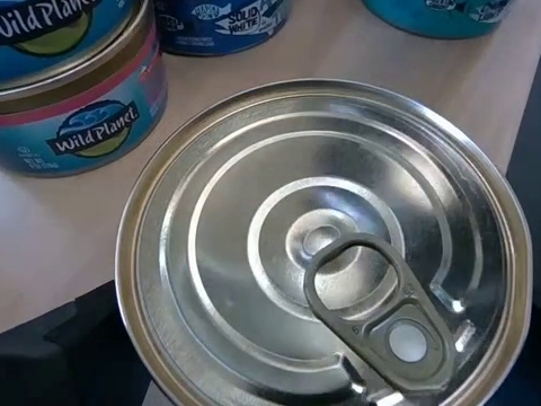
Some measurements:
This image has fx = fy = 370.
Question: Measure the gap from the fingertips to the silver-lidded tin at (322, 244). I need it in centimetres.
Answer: 3.0

